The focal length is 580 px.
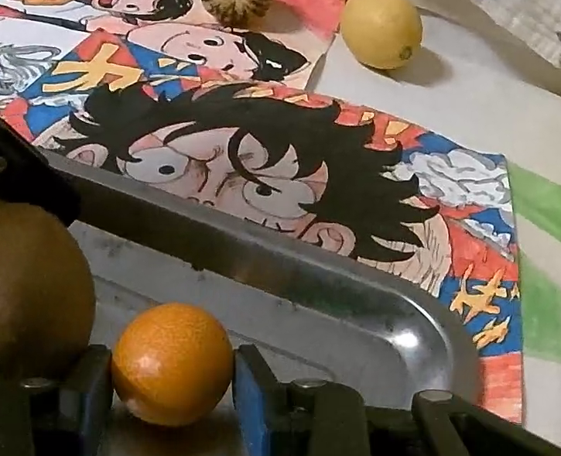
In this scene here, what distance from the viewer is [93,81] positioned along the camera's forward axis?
305 millimetres

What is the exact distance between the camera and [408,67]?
0.402m

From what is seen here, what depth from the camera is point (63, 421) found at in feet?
0.308

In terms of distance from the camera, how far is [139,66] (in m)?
0.327

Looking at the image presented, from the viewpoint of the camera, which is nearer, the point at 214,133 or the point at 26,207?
the point at 26,207

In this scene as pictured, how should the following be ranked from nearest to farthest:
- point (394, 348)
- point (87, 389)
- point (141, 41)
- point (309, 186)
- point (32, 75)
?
point (87, 389), point (394, 348), point (309, 186), point (32, 75), point (141, 41)

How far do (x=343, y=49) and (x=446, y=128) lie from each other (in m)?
0.107

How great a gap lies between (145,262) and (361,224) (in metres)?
0.099

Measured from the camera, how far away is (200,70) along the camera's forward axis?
335 millimetres

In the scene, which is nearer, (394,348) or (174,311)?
(174,311)

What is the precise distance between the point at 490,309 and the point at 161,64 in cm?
23.2

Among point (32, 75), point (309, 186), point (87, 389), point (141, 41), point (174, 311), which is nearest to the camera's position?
point (87, 389)

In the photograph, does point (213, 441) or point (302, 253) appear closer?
point (213, 441)

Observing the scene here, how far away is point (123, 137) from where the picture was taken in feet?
0.901

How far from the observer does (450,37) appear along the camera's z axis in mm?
429

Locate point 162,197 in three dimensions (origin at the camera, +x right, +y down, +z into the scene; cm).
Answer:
(-4.6, -1.2, 22.5)

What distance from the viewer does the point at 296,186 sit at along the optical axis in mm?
265

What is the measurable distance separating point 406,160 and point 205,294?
0.480ft

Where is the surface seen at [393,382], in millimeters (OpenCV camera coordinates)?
(39, 51, 188)

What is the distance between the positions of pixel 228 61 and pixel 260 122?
0.082 metres

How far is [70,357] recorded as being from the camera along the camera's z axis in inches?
5.87

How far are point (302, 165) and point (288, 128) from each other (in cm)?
3.0

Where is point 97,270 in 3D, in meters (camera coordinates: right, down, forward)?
(-0.066, 0.016, 0.203)
